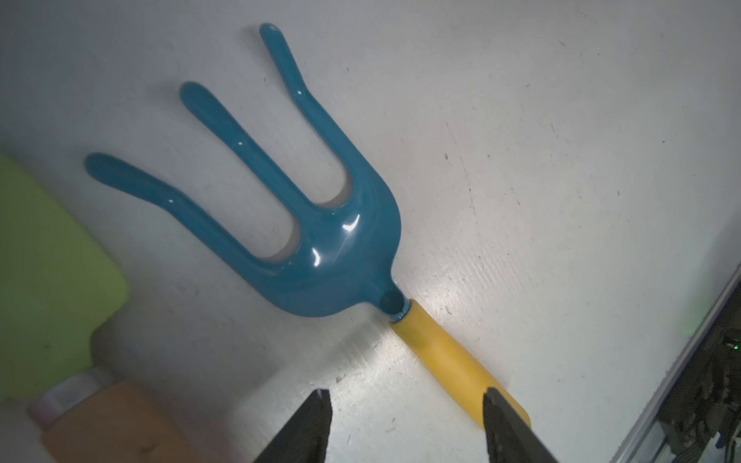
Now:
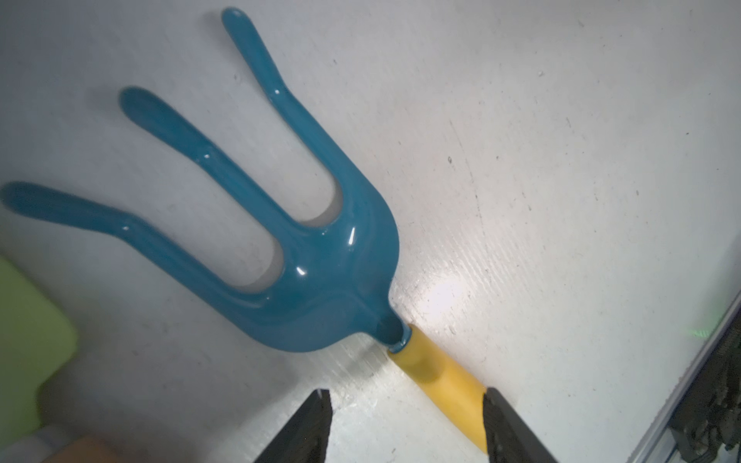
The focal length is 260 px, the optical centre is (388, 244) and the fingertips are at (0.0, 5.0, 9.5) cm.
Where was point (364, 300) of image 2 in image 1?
[369, 276]
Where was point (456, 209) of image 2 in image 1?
[452, 200]
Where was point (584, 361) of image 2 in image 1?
[572, 348]
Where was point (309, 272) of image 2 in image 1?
[322, 249]
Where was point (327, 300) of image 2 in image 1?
[337, 273]
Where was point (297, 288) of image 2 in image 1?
[311, 261]
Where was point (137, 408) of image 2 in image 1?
[170, 361]
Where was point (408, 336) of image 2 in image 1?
[408, 308]
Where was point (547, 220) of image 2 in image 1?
[534, 214]
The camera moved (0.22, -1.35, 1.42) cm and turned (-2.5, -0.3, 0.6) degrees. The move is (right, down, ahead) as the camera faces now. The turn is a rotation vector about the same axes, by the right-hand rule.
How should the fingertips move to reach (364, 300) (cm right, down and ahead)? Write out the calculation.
In image 1: (369, 276)
Lens distortion: small
With the camera's turn undone = (369, 276) rotated by (2.5, 0.3, -0.6) degrees = (371, 265)
Parallax in y = 265 − 300 = -35 px
Pixels from centre = 265 − 244 = 21 px
Depth = (focal length × move down − pixels from centre × move ahead) / parallax = (260 × (-1.35) − 21 × 1.42) / (-35) = (-351 − 29.82) / (-35) = -380.82 / (-35) = 10.9 cm
Right of the camera = (x − centre x) × depth / focal length = (364 − 388) × 10.9 / 260 = -1.0 cm
Down from the camera = (y − centre y) × depth / focal length = (300 − 244) × 10.9 / 260 = 2.3 cm
Offset = (right, down, depth) − fingertips = (-1.0, 2.3, 10.9) − (0.0, 5.0, 9.5) = (-1.0, -2.7, 1.4) cm
Would the fingertips close on that exact spot? no
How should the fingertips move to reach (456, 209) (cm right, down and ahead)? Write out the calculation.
In image 1: (452, 200)
Lens distortion: small
With the camera's turn undone = (452, 200) rotated by (2.5, 0.3, -0.6) degrees = (453, 187)
Parallax in y = 187 − 209 = -22 px
Pixels from centre = 187 − 244 = -57 px
Depth = (focal length × move down − pixels from centre × move ahead) / parallax = (260 × (-1.35) − (-57) × 1.42) / (-22) = (-351 − (-80.94)) / (-22) = -270.06 / (-22) = 12.3 cm
Right of the camera = (x − centre x) × depth / focal length = (456 − 388) × 12.3 / 260 = 3.2 cm
Down from the camera = (y − centre y) × depth / focal length = (209 − 244) × 12.3 / 260 = -1.7 cm
Offset = (right, down, depth) − fingertips = (3.2, -1.7, 12.3) − (0.0, 5.0, 9.5) = (3.2, -6.7, 2.8) cm
Would the fingertips close on that exact spot? no
